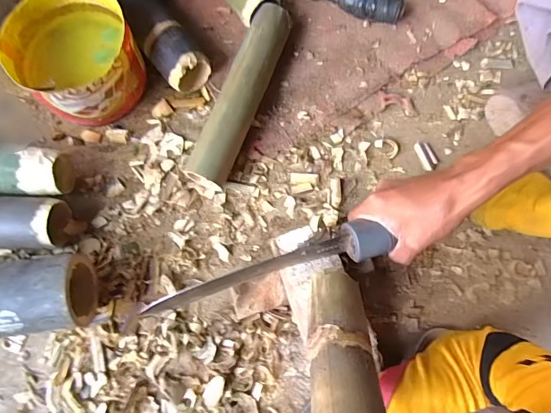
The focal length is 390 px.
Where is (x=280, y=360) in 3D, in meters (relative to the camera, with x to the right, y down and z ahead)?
(0.006, 0.181, 0.458)

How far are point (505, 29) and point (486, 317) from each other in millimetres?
404

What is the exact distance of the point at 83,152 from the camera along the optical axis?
19.99 inches

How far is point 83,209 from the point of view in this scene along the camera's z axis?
488mm

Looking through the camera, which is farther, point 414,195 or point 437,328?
point 437,328

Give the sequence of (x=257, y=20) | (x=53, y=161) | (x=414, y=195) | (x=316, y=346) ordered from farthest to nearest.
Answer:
(x=257, y=20), (x=53, y=161), (x=414, y=195), (x=316, y=346)

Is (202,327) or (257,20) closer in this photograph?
(202,327)

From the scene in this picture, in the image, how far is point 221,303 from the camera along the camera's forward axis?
0.47 metres

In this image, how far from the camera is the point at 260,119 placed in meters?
0.52

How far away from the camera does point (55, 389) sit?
42.9cm

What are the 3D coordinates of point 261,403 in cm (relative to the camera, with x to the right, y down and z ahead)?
(-1.7, 22.3, 44.3)

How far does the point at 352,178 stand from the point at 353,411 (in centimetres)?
32.5

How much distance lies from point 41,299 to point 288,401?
287 millimetres

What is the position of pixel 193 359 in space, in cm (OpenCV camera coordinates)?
(-9.6, 17.9, 45.0)

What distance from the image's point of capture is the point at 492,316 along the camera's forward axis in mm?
483

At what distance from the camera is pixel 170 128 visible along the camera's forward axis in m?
0.53

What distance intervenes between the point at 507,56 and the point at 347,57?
230 mm

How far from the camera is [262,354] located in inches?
17.93

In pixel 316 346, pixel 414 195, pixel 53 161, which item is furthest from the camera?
pixel 53 161

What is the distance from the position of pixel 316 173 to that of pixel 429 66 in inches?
9.02

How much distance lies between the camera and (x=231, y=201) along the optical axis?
0.50 meters

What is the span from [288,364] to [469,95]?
43.3 cm

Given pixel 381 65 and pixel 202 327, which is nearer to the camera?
pixel 202 327
